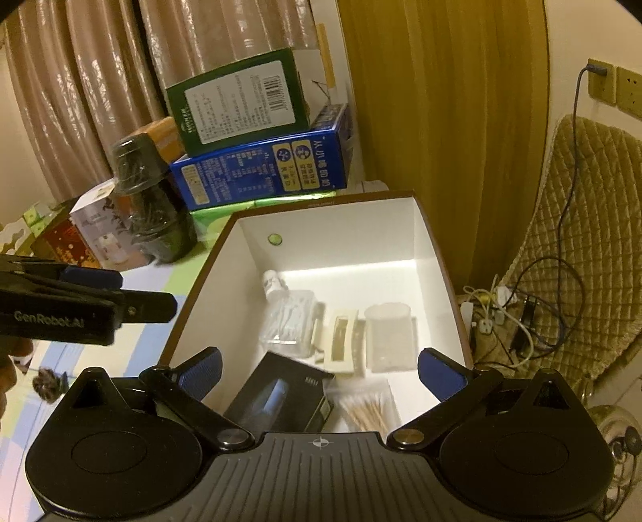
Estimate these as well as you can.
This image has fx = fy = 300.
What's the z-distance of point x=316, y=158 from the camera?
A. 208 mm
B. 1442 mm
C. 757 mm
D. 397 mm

D

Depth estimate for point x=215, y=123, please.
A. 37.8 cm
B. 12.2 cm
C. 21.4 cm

A

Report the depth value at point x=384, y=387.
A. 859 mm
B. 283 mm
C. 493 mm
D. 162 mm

B

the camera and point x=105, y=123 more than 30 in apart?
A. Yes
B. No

A

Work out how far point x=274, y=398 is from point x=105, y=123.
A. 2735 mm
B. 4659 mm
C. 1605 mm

C

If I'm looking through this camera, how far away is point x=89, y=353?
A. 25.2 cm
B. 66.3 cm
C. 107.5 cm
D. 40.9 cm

D

